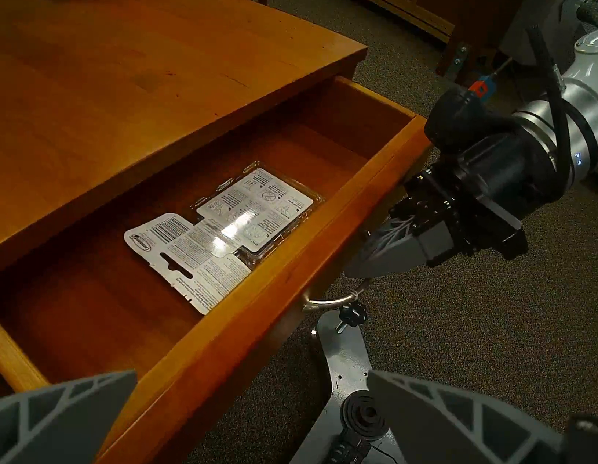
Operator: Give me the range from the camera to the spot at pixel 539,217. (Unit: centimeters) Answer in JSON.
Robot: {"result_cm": 144}
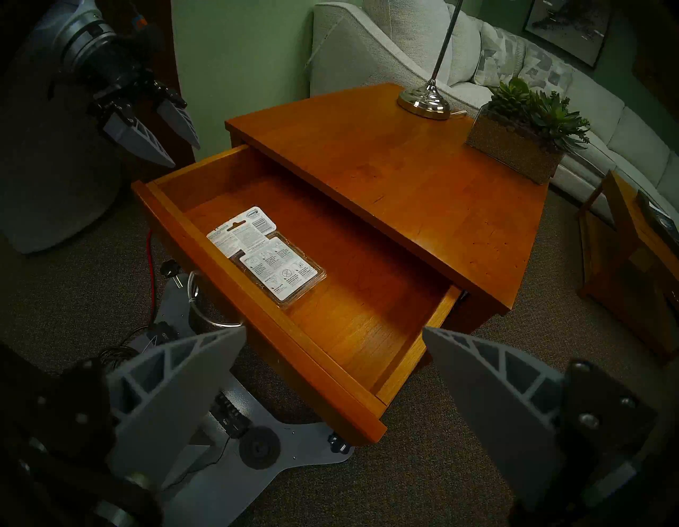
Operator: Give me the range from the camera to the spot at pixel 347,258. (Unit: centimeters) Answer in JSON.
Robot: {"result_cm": 43}
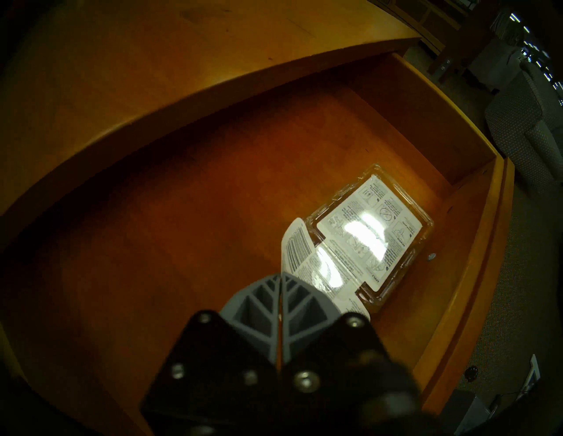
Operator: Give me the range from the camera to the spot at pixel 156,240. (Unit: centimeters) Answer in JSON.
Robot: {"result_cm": 16}
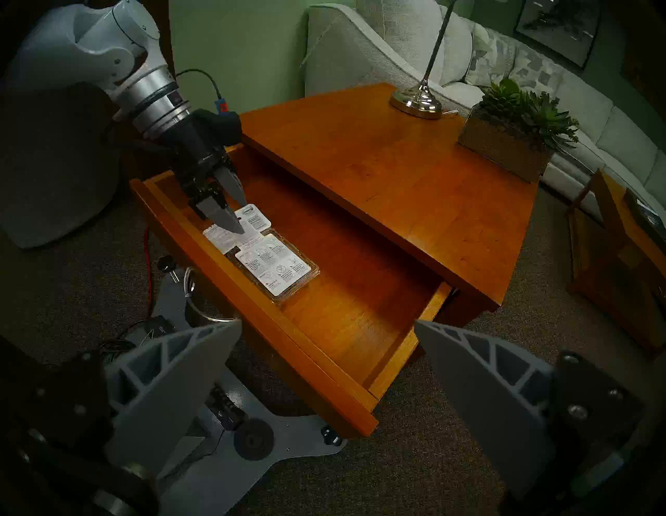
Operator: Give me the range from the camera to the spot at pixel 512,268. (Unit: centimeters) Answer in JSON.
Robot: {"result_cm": 33}
